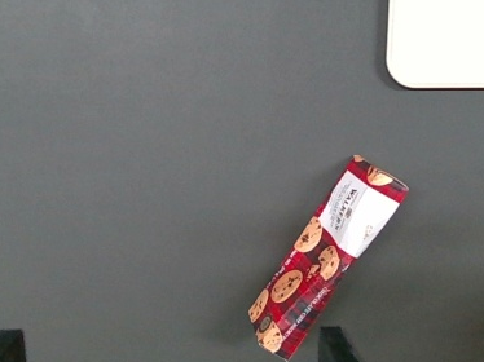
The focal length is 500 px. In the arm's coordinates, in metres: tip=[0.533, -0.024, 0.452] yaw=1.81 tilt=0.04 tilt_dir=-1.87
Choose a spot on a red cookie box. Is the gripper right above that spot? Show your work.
Red cookie box: at (366, 194)
Where the gripper would land: (205, 158)
Offset right in the image ≈ 0.169 m
Offset up in the image ≈ -0.027 m
Image right, in the arm's axes = (cos(yaw), sin(yaw)) = (cos(1.81), sin(1.81)) = (-0.237, 0.972)
Image up, in the arm's axes = (-sin(yaw), cos(yaw)) = (-0.972, -0.237)
Move = offset right · image right + offset up · image up = 0.169 · (-0.237, 0.972) + (-0.027) · (-0.972, -0.237) = (-0.014, 0.171) m
Target = tip + move = (0.533, -0.024) + (-0.014, 0.171) = (0.519, 0.147) m
Length of the move = √((-0.014)² + 0.171²) = 0.172 m
Lined up (within 0.02 m)? 0.172 ≥ 0.02, so no
